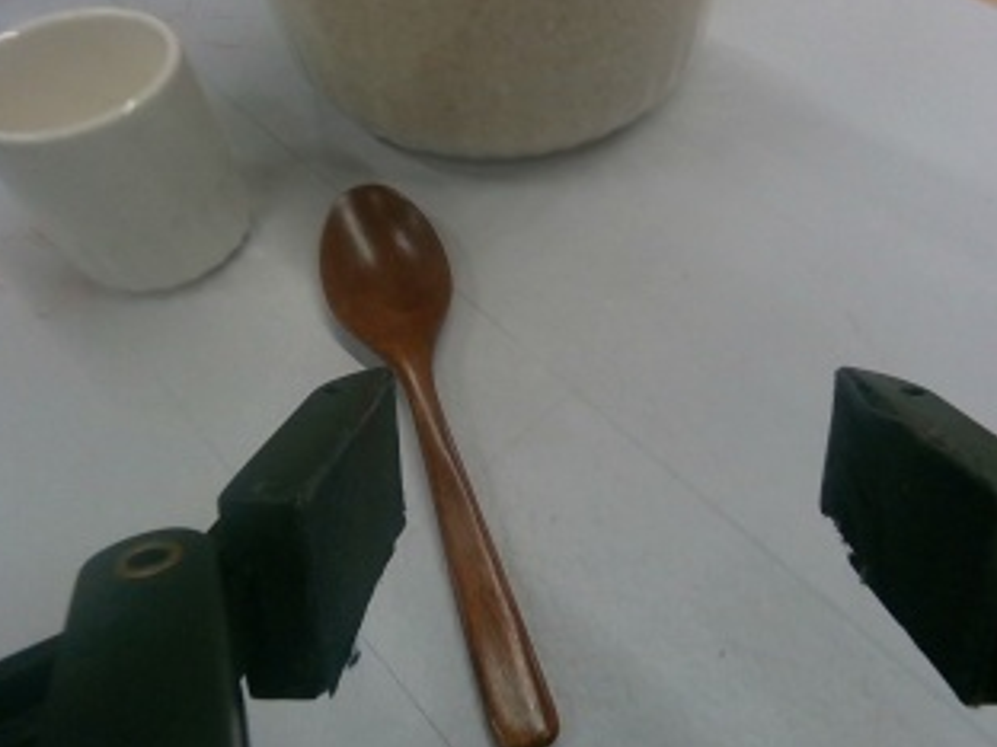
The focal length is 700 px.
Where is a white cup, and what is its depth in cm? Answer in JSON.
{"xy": [100, 145], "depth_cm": 18.8}
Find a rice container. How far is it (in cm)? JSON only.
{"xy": [493, 68], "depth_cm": 21.9}
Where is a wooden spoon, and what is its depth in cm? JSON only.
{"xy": [426, 416], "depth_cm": 20.7}
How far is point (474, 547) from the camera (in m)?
0.19
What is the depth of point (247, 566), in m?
0.07
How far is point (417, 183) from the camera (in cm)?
27.0
